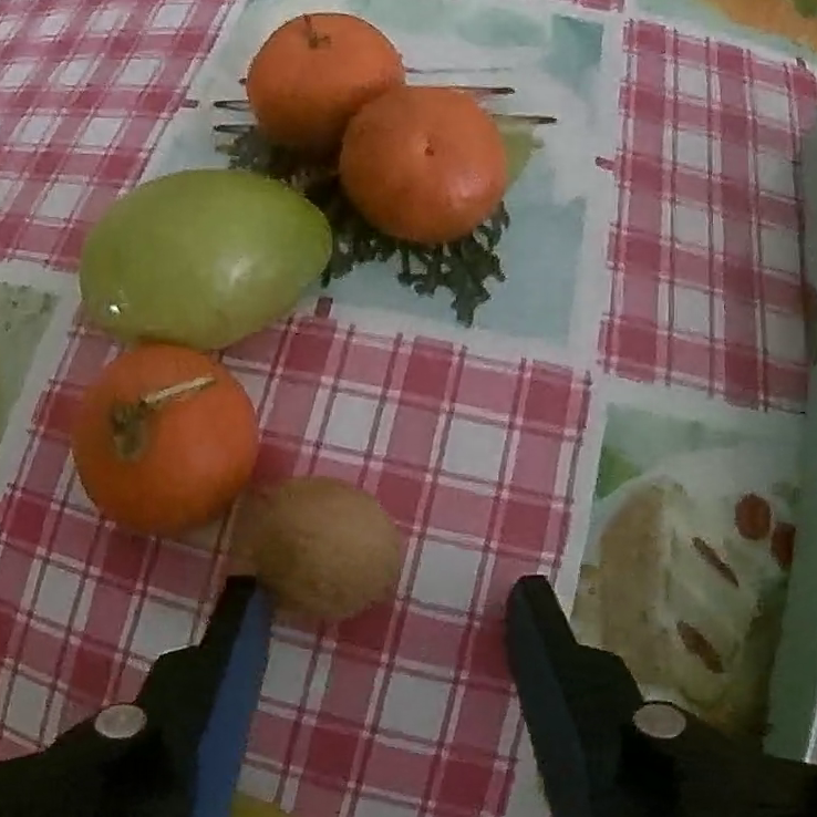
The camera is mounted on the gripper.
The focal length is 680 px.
Reading this photo right to left, which comes first, the green mango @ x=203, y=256 or the small round brown fruit @ x=326, y=546?

The small round brown fruit.

With x increasing to the right across the image, is the x-coordinate of the green mango greater than that of the small round brown fruit @ x=326, y=546?

No.

